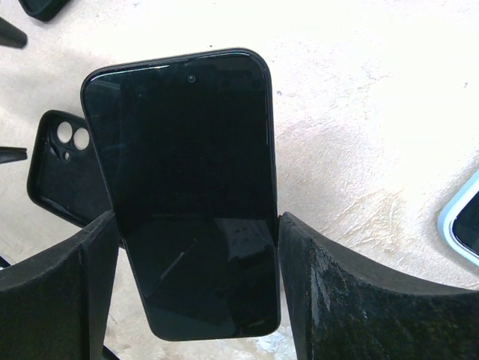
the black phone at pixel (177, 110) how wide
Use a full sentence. To grasp the black phone at pixel (177, 110), the gripper must open about 7.0 centimeters.
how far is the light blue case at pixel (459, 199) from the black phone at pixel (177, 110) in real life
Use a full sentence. The 3D distance between the black phone at pixel (177, 110) and the light blue case at pixel (459, 199) comes to 14.2 centimeters.
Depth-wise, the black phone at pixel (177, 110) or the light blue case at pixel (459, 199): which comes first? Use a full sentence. Weighing the black phone at pixel (177, 110) against the light blue case at pixel (459, 199) for camera distance, the nearer is the black phone.
